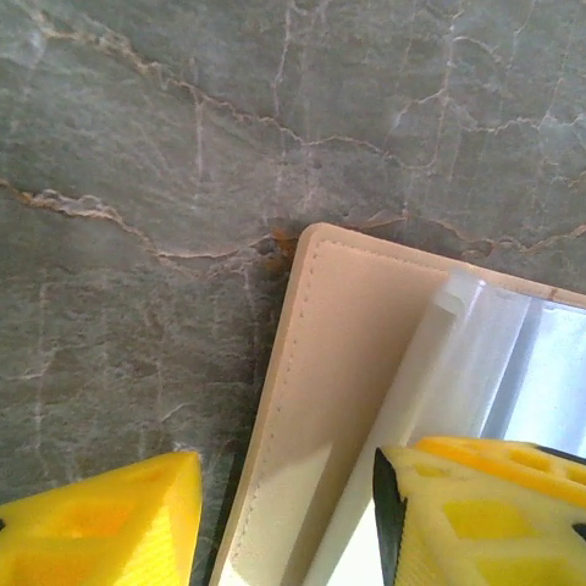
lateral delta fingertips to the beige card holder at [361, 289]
1.7 cm to the right
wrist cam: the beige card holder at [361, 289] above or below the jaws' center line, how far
2.5 cm up
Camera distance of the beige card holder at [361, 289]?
11.1 cm
